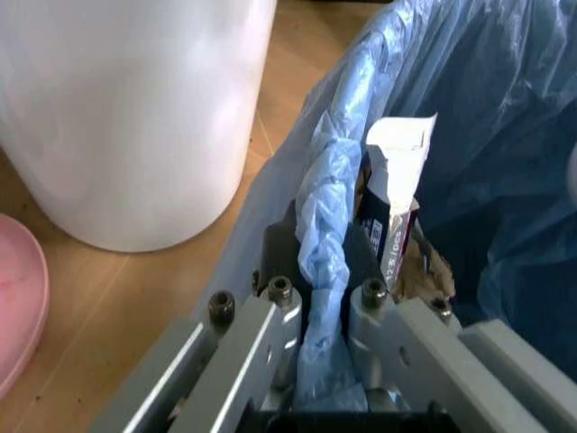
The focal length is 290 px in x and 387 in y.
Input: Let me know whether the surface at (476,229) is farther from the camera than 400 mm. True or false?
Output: False
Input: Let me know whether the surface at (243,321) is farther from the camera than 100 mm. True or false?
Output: False
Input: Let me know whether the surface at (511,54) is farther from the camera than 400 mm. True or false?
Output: False
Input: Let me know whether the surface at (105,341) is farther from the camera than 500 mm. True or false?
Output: False
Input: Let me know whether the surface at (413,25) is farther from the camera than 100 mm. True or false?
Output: True
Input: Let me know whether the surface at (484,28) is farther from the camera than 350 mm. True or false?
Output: False
